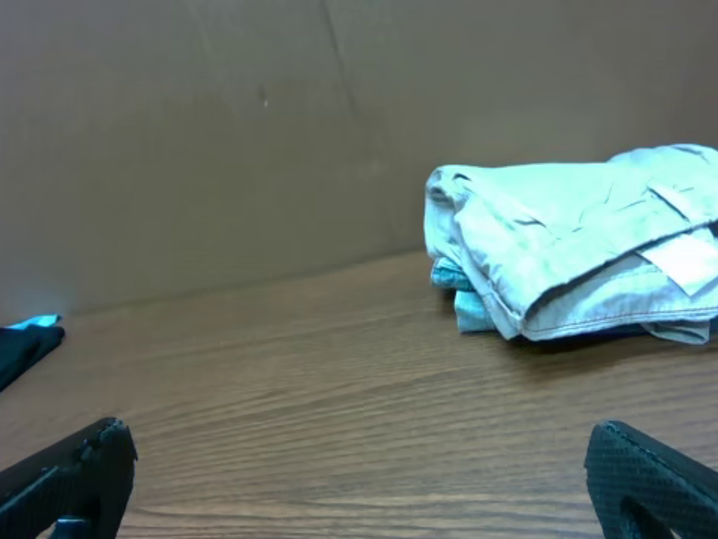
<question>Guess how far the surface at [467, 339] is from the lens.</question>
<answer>0.437 metres.</answer>
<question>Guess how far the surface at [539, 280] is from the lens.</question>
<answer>0.345 metres.</answer>
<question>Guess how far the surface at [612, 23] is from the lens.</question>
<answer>0.481 metres.</answer>
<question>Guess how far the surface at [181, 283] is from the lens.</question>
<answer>0.731 metres.</answer>
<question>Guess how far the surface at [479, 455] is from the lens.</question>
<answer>0.320 metres.</answer>
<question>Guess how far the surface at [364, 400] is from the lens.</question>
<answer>0.404 metres.</answer>
